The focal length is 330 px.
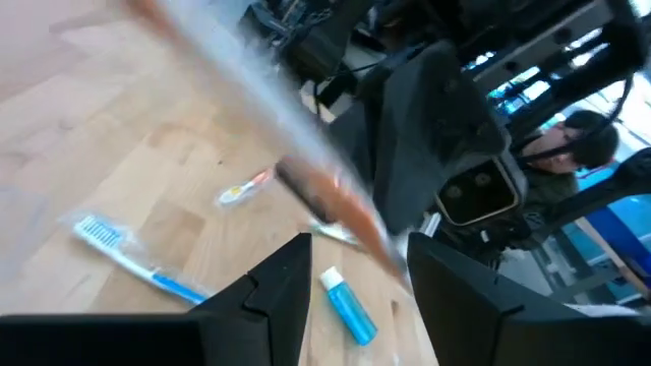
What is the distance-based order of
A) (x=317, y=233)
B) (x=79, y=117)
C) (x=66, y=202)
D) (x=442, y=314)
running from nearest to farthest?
(x=442, y=314)
(x=66, y=202)
(x=79, y=117)
(x=317, y=233)

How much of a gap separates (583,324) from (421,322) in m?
0.485

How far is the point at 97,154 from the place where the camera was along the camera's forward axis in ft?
0.962

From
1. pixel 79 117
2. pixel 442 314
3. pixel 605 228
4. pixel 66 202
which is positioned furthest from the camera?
pixel 605 228

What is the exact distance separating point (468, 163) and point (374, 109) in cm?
5.0

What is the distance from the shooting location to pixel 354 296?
0.386 meters

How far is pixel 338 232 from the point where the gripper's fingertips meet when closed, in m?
0.366

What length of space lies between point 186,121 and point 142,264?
0.656ft

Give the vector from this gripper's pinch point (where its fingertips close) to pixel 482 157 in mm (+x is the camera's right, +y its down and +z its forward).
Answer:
(60, -32, 40)

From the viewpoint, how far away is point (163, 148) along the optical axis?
0.349m

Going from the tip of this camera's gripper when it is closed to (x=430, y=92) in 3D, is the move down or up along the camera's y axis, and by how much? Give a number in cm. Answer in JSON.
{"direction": "up", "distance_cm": 5.9}

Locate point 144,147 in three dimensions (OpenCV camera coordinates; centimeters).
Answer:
(-18.7, -3.9, 33.4)

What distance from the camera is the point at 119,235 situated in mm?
261

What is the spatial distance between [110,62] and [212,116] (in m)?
0.125

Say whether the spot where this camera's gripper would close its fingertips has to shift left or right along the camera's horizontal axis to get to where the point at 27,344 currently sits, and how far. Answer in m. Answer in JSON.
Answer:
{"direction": "left", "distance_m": 0.043}

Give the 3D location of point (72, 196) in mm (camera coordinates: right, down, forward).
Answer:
(-201, 8, 257)

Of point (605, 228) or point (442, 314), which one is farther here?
point (605, 228)

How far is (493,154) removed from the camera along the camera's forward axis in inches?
5.82

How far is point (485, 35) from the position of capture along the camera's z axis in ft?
0.470

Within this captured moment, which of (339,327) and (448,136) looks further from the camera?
(339,327)

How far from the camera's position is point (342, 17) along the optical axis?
1.501 ft

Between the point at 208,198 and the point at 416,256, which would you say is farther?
the point at 208,198

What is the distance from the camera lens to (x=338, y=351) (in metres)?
0.343

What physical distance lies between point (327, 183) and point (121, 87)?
36.6 centimetres

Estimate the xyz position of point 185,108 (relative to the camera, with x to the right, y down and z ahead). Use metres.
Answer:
(-0.181, -0.099, 0.416)

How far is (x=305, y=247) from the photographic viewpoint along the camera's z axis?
93 mm
